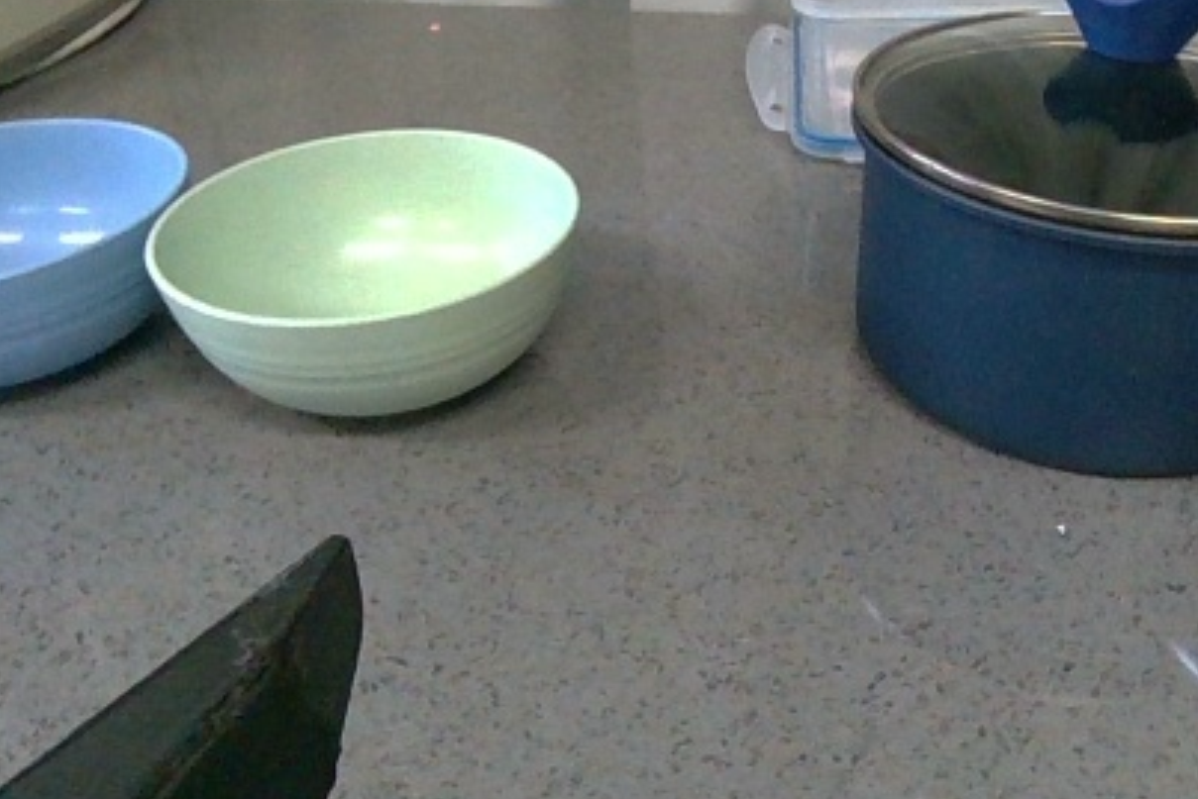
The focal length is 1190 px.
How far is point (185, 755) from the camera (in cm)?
7.3
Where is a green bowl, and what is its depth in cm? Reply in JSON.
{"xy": [364, 274], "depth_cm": 43.0}
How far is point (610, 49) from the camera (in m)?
0.69
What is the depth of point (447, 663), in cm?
29.1
